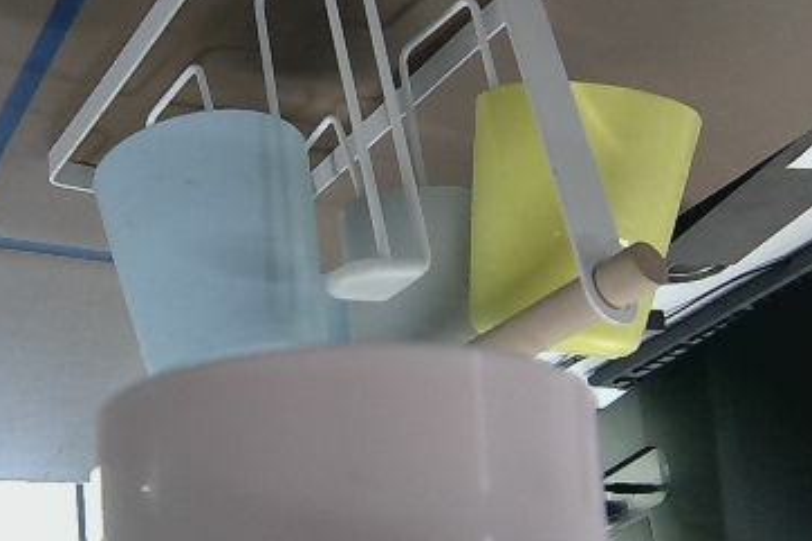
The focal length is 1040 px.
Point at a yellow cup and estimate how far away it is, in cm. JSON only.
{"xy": [644, 133], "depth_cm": 32.8}
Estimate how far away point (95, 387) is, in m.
0.743
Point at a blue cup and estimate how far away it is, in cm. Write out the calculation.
Pixel: (205, 194)
Opposite edges: (114, 262), (315, 215)
Apparent size = √((315 − 114)² + (262 − 215)²) = 206 px
Actual size ≈ 6.7 cm
Distance from the camera = focal length × actual size ÷ apparent size = 1040 × 6.7 ÷ 206 = 33.8 cm
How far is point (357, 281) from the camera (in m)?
0.282
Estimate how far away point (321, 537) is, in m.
0.111
